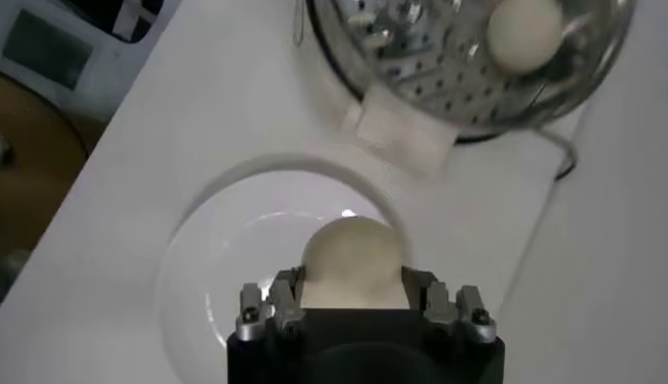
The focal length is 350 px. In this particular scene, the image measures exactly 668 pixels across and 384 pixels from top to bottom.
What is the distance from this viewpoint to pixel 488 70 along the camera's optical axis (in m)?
0.364

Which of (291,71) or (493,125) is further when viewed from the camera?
(291,71)

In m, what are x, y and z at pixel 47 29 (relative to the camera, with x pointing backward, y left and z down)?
(-0.818, 0.674, -0.382)

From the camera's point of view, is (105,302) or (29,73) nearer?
(105,302)

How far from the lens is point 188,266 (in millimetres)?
417

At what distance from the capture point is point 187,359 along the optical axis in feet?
1.367

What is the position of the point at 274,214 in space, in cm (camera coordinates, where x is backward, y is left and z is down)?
(-44.5, 7.6, 2.9)

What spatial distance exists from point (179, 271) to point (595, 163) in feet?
2.120

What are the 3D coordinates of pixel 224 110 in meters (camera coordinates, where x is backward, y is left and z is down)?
(-0.438, 0.137, -0.102)

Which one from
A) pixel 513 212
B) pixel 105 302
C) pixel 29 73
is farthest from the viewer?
pixel 29 73

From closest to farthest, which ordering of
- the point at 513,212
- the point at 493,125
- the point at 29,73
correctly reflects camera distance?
the point at 493,125
the point at 513,212
the point at 29,73

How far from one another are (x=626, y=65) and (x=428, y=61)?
450 mm

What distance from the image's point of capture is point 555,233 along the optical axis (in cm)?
54.2

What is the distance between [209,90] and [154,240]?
0.196m

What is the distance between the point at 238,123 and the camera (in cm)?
44.1

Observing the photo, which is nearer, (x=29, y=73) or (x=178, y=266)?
(x=178, y=266)

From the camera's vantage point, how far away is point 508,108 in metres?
0.367

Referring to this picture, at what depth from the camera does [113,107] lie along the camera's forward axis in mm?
885

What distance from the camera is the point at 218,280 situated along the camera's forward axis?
0.431 m

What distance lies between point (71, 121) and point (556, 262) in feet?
3.774

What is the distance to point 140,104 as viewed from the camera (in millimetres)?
417

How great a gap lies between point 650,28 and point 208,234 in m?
0.763

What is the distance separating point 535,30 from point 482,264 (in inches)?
12.80
